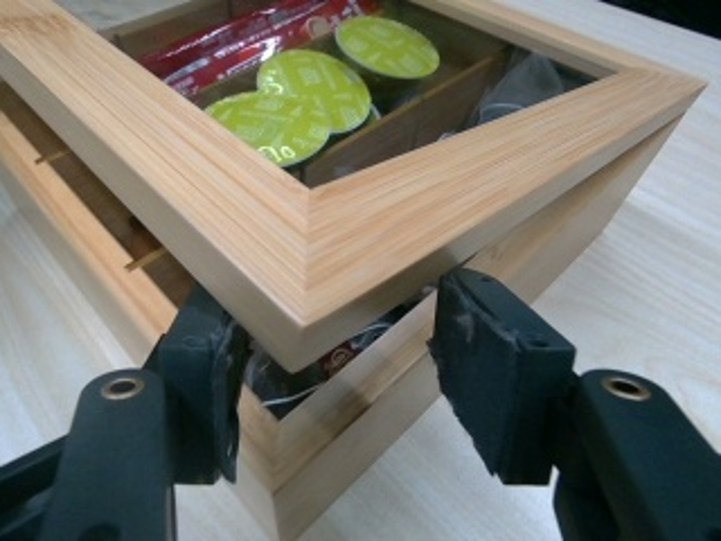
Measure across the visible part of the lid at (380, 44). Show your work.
Real span ≈ 5.3 cm
Endpoints: (336, 30), (439, 64)
Span in pixels = √((439 - 336)² + (64 - 30)²) = 108 px
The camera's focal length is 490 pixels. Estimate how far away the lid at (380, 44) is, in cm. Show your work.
Depth = focal length · real span / span in pixels = 490 · 5.3 / 108 = 24.0 cm
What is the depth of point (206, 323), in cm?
7.8
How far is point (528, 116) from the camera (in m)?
0.143
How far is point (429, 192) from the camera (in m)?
0.095
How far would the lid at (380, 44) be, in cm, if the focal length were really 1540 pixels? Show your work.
Depth = focal length · real span / span in pixels = 1540 · 5.3 / 108 = 75.6 cm
